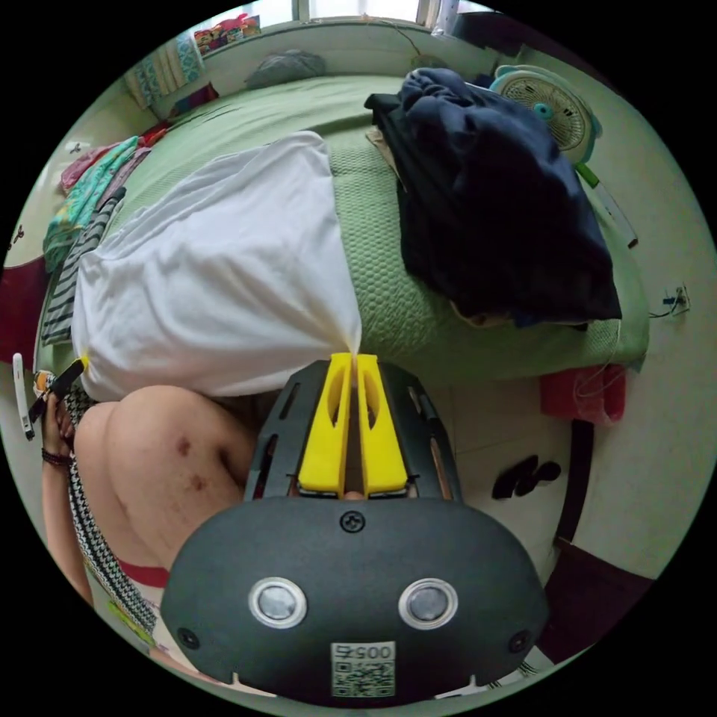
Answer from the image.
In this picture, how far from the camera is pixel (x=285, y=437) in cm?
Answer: approximately 7.2 cm
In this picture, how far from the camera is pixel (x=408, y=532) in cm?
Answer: approximately 4.2 cm
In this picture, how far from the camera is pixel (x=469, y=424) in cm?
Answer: approximately 65.6 cm
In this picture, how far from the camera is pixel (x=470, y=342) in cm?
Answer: approximately 19.6 cm
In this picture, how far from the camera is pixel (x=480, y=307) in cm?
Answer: approximately 13.2 cm
